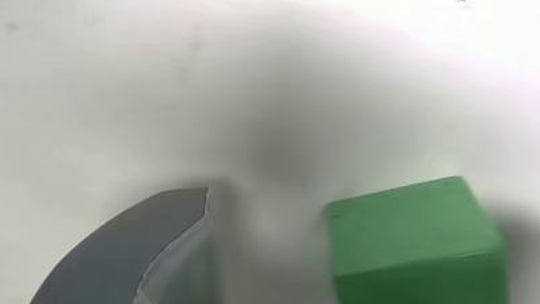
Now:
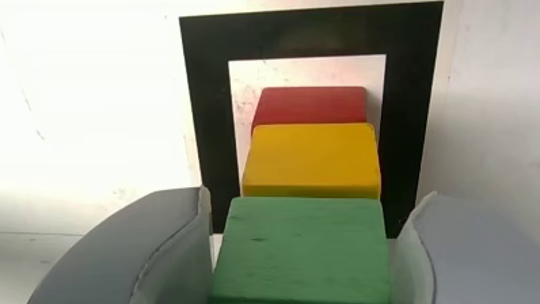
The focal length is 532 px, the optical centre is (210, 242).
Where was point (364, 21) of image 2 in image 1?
out of view
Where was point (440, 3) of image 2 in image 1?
out of view
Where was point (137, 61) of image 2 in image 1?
out of view
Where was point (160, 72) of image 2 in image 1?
out of view
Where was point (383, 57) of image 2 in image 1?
out of view
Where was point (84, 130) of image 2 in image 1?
out of view
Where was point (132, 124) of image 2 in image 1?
out of view
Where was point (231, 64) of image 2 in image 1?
out of view
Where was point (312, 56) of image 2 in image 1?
out of view
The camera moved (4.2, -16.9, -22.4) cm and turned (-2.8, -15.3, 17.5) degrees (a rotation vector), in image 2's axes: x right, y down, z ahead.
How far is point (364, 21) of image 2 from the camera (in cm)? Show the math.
In image 1: out of view, so can't triangulate
Estimated depth ≈ 19.5 cm
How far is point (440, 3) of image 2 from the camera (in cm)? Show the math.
In image 1: out of view, so can't triangulate
Estimated depth ≈ 18.7 cm
